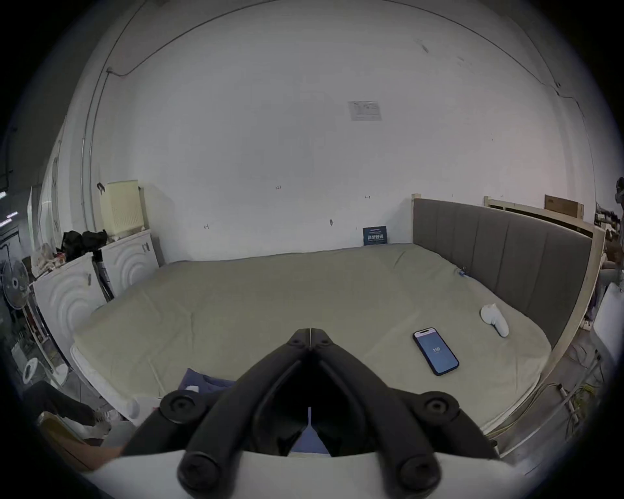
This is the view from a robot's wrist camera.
**depth of point (282, 249)
Report lengths in centimeters.**
134.6 cm.

**From the camera, how far is point (384, 103) (centimeters)?**
99.9 cm.

**Please report the distance between the lens and point (374, 154). Report lengths in centimeters.**
112.6 cm.

**Distance of point (292, 110) from the lens (centimeters)?**
105.4 cm.

**From this vantage point, how far off is point (432, 121) (centimeters)?**
100.0 cm.

